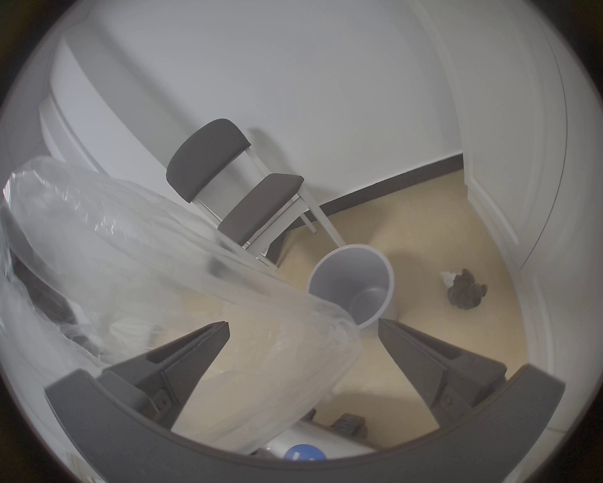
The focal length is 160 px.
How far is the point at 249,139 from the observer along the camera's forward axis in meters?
0.703

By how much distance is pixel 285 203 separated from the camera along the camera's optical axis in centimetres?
42.3

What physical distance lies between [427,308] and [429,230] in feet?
1.011

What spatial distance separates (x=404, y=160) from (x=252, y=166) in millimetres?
779

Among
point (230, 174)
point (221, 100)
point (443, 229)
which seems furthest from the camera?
point (230, 174)

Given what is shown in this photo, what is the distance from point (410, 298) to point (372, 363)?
0.240 meters

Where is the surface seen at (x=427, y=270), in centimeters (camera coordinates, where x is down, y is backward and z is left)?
(9.7, -46.5, -42.8)

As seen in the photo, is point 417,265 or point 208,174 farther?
point 208,174

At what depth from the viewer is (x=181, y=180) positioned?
0.572m

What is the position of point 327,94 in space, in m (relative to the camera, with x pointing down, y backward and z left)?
(-0.585, -0.502, -0.101)

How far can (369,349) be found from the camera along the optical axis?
0.435 meters

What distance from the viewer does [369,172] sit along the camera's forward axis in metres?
0.733

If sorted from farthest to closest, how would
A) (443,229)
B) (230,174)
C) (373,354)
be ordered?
(230,174)
(443,229)
(373,354)

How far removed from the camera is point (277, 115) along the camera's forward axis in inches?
23.71

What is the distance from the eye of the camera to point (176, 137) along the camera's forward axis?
620 mm

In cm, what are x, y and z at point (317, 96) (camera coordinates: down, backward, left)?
(-58.4, -51.5, -6.4)

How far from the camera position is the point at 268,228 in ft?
1.461

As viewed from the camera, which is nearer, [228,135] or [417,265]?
[417,265]

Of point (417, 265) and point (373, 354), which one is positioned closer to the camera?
point (373, 354)

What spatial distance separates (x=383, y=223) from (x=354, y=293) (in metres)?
0.362

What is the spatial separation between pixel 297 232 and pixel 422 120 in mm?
927

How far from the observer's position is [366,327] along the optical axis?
296 mm

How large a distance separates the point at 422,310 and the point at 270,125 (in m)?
0.934
